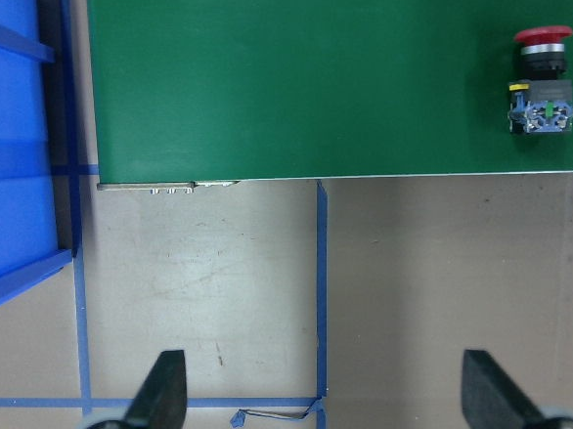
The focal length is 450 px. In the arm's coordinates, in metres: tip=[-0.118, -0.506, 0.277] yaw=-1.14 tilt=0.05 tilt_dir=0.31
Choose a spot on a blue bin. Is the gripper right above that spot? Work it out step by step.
Blue bin: pixel (20, 255)
Spot straight below the gripper: (306, 237)
Gap right in the image: about -0.241 m
Gap up in the image: about 0.001 m
Image right, in the arm's axes = (cos(yaw), sin(yaw)) = (cos(-1.14), sin(-1.14)) = (0.418, -0.909)
Image up, in the arm's axes = (-sin(yaw), cos(yaw)) = (0.909, 0.418)
Move = gap right * image right + gap up * image up = -0.241 * (0.418, -0.909) + 0.001 * (0.909, 0.418) = (-0.100, 0.219) m
New position = tip + move = (-0.118, -0.506) + (-0.100, 0.219) = (-0.218, -0.287) m
Distance to move = sqrt((-0.100)^2 + 0.219^2) = 0.241 m
Lined up (within 0.02 m)? 0.241 >= 0.02, so no
